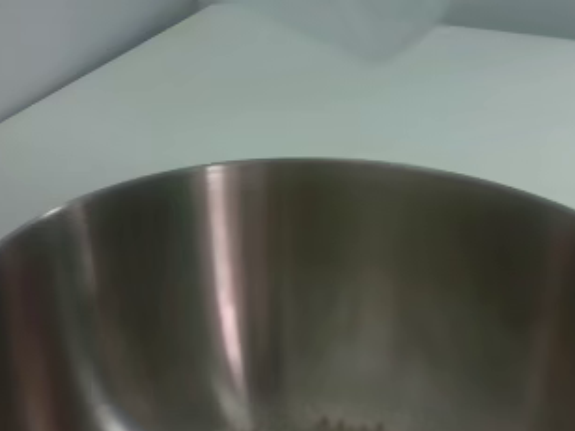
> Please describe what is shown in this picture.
The picture shows a close view of the inside of a large, shiny, rounded vessel in front of a pale surface, with a blurry, light-coloured shape at the top.
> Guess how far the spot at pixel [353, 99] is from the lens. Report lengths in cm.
72.5 centimeters.
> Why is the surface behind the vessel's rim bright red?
It is not red; it is pale, nearly white.
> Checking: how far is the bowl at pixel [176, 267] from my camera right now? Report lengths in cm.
40.6 centimeters.
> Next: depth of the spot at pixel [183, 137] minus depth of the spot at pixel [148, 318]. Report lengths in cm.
26.7 centimeters.
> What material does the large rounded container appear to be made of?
Shiny metal, possibly stainless steel
